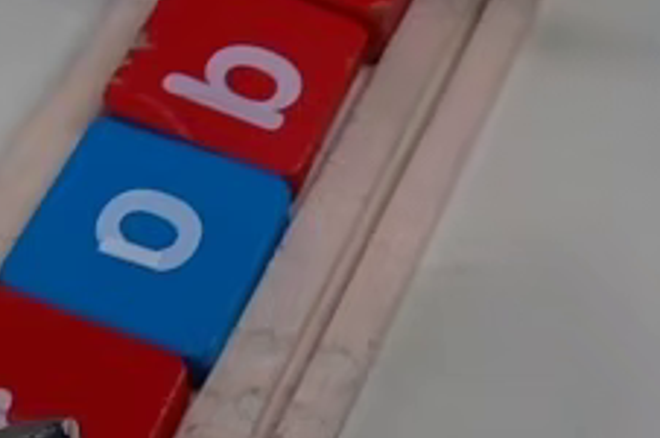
<question>To tow the blue block at x=150, y=240 toward the nearer side edge of the picture, do you pull it left?</question>
<answer>yes</answer>
<question>For a loop over y counting up from 0 in top-left-origin pixel coordinates, which is reached first, the blue block at x=150, y=240 or the red block at x=240, y=68?</question>
<answer>the red block</answer>
